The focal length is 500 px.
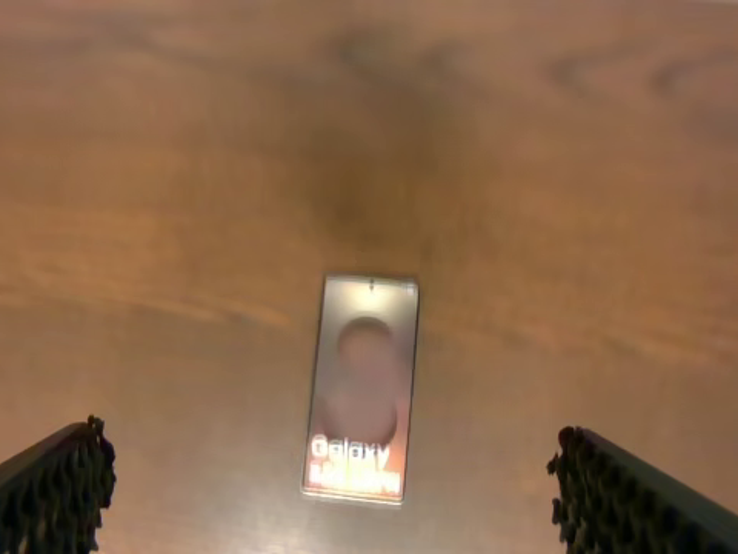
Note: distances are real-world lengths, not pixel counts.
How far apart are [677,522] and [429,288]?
336 millimetres

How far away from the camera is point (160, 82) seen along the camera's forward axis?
42.7 cm

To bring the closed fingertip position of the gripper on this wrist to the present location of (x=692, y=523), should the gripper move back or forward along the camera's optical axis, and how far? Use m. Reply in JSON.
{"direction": "back", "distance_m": 0.028}

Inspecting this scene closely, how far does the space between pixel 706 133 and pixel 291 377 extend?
1.347 ft

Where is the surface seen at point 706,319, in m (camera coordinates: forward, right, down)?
(0.410, 0.269, 0.034)

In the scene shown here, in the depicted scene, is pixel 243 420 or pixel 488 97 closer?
pixel 243 420

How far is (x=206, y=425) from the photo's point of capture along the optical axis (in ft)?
1.230

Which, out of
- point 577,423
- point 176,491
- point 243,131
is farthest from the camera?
point 243,131

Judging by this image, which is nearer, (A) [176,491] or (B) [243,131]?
(A) [176,491]

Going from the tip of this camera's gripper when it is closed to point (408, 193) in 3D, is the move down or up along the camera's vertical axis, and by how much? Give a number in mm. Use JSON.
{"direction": "up", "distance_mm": 103}

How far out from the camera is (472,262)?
0.410 meters

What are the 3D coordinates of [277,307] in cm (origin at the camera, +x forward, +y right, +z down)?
(39.5, -7.3, 2.4)

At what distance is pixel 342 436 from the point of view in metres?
0.370

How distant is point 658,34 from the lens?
46.0 centimetres

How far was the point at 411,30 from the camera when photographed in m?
0.445

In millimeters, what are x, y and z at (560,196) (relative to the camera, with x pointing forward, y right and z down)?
(423, 158, -67)

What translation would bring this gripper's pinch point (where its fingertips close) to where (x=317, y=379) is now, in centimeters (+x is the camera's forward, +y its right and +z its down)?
(28.2, -3.4, 4.4)

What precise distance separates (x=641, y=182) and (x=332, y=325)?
286 millimetres

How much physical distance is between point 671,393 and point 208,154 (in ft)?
1.373

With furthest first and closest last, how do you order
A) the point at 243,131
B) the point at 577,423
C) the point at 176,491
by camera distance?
the point at 243,131 > the point at 577,423 > the point at 176,491

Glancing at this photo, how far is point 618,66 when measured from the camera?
17.76 inches

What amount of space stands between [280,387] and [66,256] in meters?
0.205

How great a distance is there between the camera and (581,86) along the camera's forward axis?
0.445 m

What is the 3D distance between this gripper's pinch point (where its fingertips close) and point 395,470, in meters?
0.294

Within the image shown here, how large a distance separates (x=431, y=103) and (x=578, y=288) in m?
0.197

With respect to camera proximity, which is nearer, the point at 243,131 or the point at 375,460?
the point at 375,460

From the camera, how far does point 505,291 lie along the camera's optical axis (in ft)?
1.336
